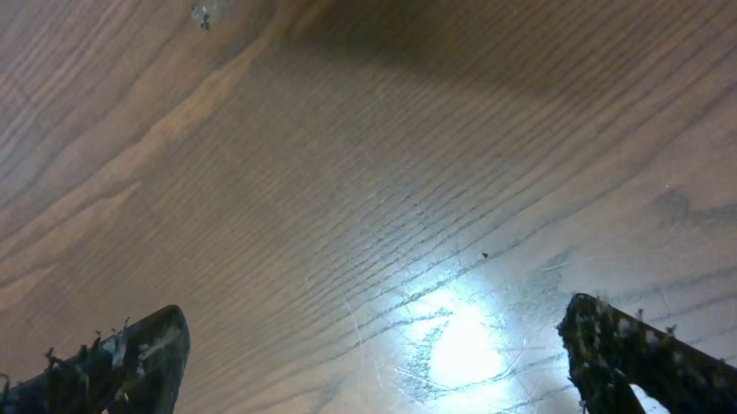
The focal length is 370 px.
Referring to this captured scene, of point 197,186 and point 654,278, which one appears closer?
point 654,278

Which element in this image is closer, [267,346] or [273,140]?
[273,140]

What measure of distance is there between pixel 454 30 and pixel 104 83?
0.698 feet

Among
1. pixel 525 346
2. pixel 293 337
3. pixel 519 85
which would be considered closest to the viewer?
pixel 519 85

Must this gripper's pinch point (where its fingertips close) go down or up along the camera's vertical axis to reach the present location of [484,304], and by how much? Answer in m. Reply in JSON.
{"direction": "down", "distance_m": 0.022}

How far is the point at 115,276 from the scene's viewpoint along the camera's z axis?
0.262 metres

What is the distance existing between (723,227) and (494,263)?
0.110m

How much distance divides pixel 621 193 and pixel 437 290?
10.9 cm

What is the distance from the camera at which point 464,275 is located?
21.4cm

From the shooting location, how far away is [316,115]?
21.0 cm

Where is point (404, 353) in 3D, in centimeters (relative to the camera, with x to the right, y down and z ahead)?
(2.5, 9.2, 23.2)

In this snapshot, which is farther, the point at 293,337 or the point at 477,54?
the point at 293,337

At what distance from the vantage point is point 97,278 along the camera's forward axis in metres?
0.266

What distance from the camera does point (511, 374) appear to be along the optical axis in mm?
222

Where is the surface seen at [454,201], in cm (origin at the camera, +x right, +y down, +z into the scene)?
(4.9, -0.2, 20.6)

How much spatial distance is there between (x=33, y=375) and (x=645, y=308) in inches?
17.20

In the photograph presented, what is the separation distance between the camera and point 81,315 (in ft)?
0.905

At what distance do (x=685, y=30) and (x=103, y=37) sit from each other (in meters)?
0.311

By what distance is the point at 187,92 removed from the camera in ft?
0.727

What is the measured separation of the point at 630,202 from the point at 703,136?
43 mm

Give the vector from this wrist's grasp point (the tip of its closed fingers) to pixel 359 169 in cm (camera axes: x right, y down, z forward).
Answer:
(-0.3, -5.5, 11.7)

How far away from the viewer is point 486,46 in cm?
18.6

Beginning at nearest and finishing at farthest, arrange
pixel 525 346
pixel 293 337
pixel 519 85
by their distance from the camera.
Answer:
pixel 519 85 → pixel 525 346 → pixel 293 337

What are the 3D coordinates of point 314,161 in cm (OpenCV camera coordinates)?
(-2.9, -2.5, 21.6)

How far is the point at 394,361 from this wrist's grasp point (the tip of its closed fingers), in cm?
15.4

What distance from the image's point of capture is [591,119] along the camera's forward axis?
0.184 m

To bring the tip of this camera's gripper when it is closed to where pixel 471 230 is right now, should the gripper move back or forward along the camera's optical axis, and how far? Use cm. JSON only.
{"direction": "forward", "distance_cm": 11.3}
